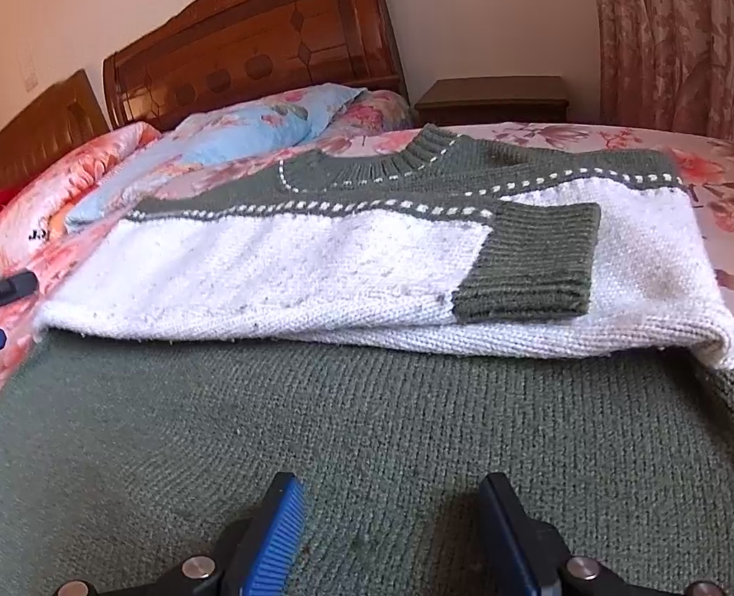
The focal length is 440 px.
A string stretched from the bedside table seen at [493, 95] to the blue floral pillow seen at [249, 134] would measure 75 centimeters.
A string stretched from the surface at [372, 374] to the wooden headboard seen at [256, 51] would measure 178 centimeters.
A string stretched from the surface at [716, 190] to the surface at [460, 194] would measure 19 centimeters.
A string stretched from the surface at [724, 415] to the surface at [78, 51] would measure 285 centimeters.
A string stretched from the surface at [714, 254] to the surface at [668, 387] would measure 11 centimeters.
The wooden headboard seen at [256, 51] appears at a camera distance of 154 centimeters.
